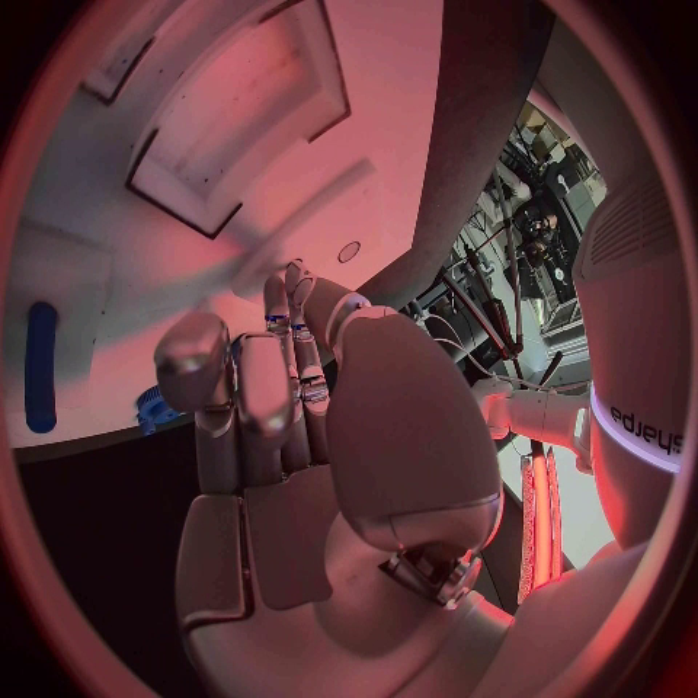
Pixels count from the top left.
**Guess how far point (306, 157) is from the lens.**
It's about 7.6 cm away.

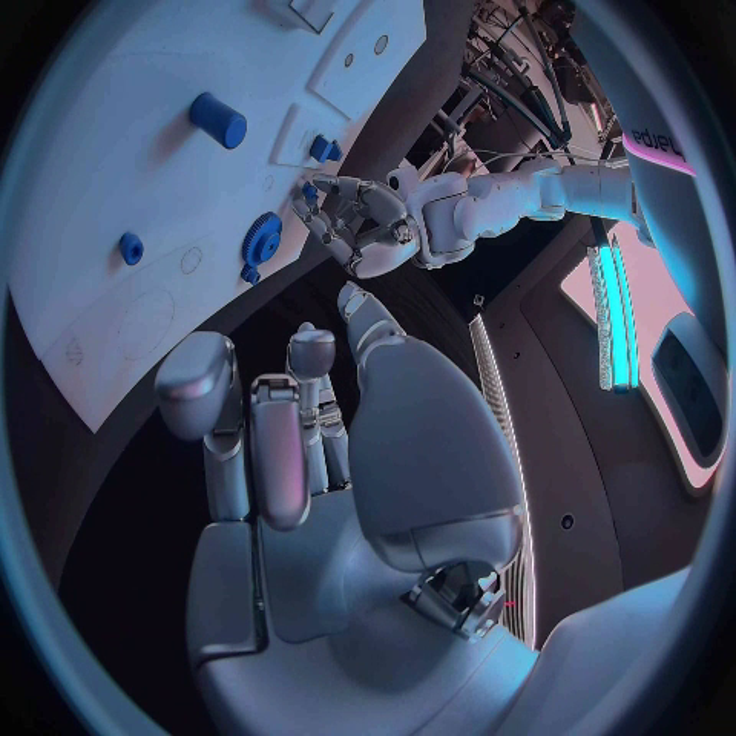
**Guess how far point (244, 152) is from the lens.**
It's about 11.8 cm away.

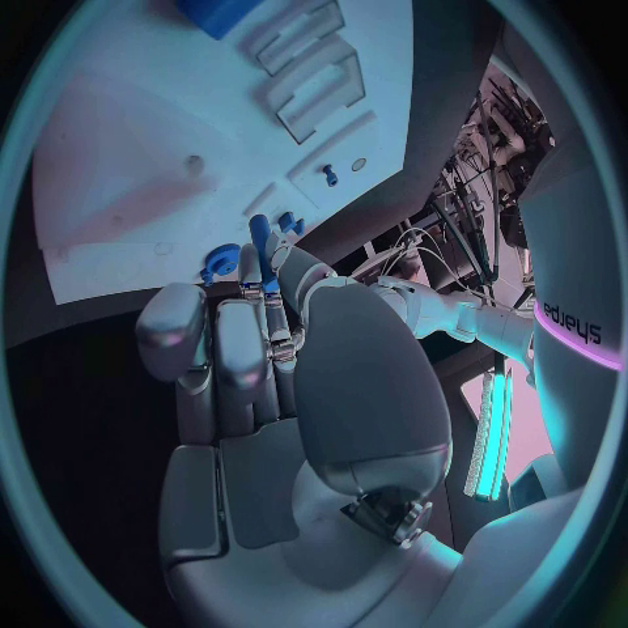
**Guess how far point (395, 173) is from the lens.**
It's about 26.8 cm away.

